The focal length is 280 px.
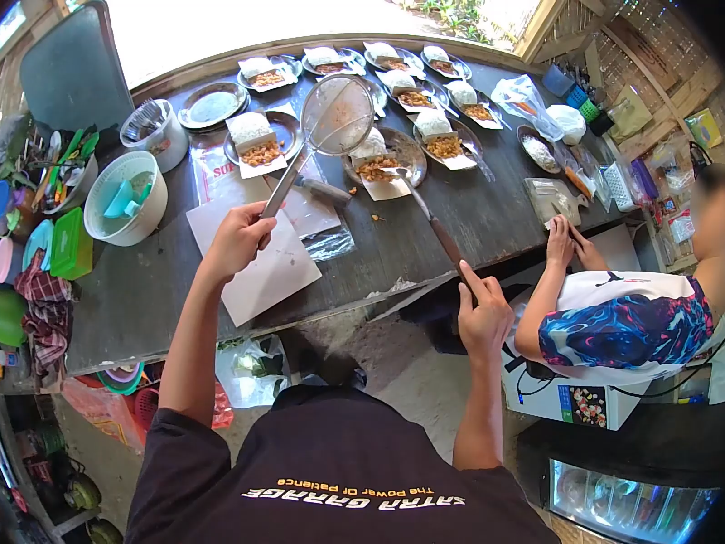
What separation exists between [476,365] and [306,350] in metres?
1.117

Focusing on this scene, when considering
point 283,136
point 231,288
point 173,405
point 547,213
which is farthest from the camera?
point 547,213

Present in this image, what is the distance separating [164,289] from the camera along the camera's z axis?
468mm

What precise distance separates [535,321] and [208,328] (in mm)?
580

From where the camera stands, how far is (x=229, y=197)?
524mm

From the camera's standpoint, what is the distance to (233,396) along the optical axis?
0.953m

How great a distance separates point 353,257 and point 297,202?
164 millimetres

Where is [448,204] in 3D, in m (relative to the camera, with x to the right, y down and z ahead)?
(0.197, -0.152, 0.601)

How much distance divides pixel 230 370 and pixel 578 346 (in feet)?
3.508

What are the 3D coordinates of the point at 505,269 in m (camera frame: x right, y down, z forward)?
(0.834, -0.018, 1.472)

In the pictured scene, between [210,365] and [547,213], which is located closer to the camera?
[210,365]

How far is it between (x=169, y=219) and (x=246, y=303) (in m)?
0.277

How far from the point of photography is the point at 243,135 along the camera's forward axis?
53.3 centimetres

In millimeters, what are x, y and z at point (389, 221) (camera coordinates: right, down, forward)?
(55, -105, 569)

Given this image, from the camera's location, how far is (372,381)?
1394mm

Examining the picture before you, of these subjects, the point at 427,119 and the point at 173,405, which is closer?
the point at 173,405

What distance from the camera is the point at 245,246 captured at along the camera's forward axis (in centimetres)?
31.4

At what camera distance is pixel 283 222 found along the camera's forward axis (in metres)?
0.528

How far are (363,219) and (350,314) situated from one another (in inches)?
37.58

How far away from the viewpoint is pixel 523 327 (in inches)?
19.01

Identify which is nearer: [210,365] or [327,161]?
[210,365]

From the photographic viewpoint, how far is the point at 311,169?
0.572m

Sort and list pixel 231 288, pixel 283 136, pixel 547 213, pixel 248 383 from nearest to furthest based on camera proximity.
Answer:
pixel 231 288, pixel 283 136, pixel 547 213, pixel 248 383
